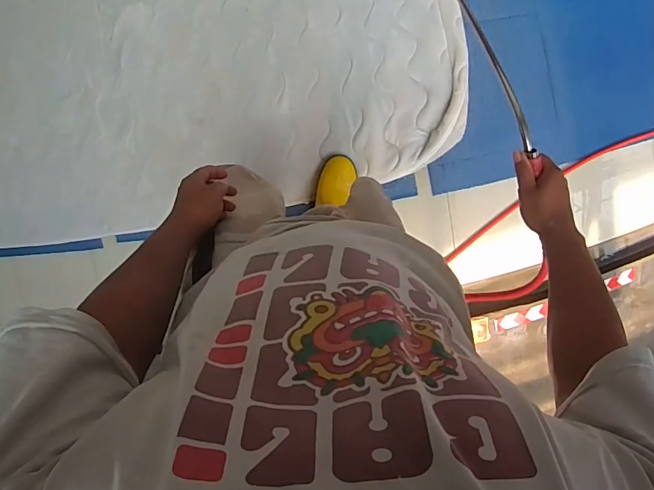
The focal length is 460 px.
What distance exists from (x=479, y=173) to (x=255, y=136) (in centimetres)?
67.1

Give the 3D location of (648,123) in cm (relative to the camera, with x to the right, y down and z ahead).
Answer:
(106.5, -31.5, 120.3)

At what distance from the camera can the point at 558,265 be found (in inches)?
19.98

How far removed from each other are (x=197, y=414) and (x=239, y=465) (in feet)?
0.138

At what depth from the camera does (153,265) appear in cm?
49.2

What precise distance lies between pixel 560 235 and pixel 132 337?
495mm

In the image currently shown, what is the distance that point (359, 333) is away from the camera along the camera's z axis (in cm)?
31.5

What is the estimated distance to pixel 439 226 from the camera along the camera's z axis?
1352 mm

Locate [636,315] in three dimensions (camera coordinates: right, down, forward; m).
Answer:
(1.133, 0.349, 1.427)

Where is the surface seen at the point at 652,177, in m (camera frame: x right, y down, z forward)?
(1.111, -0.143, 1.273)

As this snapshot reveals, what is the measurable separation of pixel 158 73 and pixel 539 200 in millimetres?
1105

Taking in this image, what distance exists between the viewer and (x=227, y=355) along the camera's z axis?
30.7cm

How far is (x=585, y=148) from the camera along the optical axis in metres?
1.268

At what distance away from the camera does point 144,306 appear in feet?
1.442

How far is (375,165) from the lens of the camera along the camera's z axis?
4.101ft

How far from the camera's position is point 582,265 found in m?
0.494
